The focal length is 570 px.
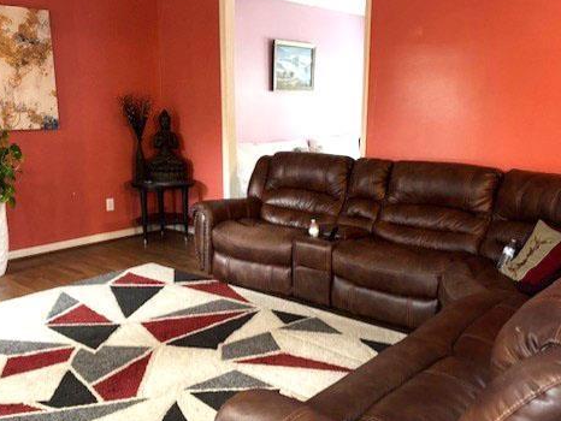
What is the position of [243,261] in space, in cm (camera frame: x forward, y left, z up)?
(398, 26, -36)

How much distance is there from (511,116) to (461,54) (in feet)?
1.77

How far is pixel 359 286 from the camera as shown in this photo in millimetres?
3463

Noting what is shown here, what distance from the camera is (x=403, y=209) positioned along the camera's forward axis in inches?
150

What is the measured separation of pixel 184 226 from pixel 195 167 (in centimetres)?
60

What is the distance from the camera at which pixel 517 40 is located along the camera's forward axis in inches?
144

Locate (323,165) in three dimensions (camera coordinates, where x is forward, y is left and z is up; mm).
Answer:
(4307, -323, 339)

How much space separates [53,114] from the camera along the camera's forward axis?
196 inches

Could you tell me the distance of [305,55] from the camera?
6801 millimetres

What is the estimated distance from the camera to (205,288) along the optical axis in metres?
4.08

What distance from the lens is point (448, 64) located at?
3.95 meters

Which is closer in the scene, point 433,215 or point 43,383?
point 43,383

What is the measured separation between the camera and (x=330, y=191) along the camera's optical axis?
423 cm

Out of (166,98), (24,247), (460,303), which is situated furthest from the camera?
(166,98)

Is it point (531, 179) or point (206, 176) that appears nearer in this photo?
point (531, 179)

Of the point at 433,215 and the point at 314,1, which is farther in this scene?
the point at 314,1

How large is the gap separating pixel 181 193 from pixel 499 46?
11.0ft

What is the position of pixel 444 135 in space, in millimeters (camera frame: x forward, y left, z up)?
(4055, -1171, 534)

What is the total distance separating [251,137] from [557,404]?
18.0ft

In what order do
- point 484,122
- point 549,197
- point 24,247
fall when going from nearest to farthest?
point 549,197 → point 484,122 → point 24,247

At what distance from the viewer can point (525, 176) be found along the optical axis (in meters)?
3.44

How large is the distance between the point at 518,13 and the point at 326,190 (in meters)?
1.72

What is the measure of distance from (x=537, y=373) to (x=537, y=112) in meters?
3.01
